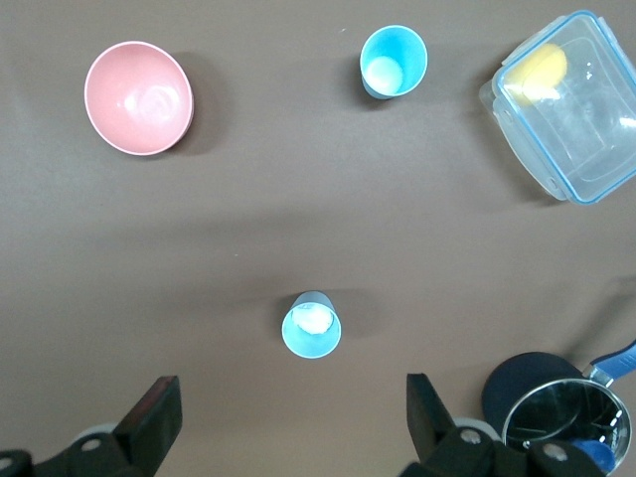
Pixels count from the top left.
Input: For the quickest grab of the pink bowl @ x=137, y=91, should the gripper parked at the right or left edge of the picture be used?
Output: Left
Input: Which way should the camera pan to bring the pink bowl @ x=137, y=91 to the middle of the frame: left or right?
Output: Left
